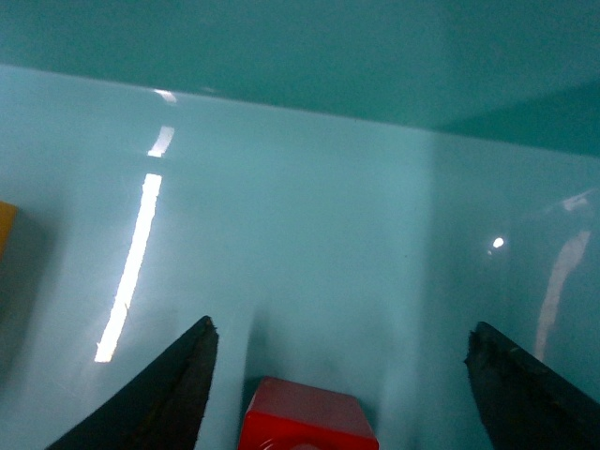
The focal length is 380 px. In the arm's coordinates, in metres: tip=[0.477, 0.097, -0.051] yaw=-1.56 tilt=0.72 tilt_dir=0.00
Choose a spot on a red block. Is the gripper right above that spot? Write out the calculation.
Red block: at (291, 414)
Where the gripper would land: (332, 316)
Gap right in the image ≈ -0.012 m
Gap up in the image ≈ -0.023 m
Image right, in the arm's axes = (cos(yaw), sin(yaw)) = (cos(-1.56), sin(-1.56)) = (0.011, -1.000)
Image up, in the arm's axes = (-sin(yaw), cos(yaw)) = (1.000, 0.011)
Move = gap right × image right + gap up × image up = -0.012 × (0.011, -1.000) + (-0.023) × (1.000, 0.011) = (-0.023, 0.012) m
New position = tip + move = (0.477, 0.097) + (-0.023, 0.012) = (0.454, 0.109) m
Length of the move = √((-0.023)² + 0.012²) = 0.026 m
Lined up (within 0.02 m)? 0.026 ≥ 0.02, so no
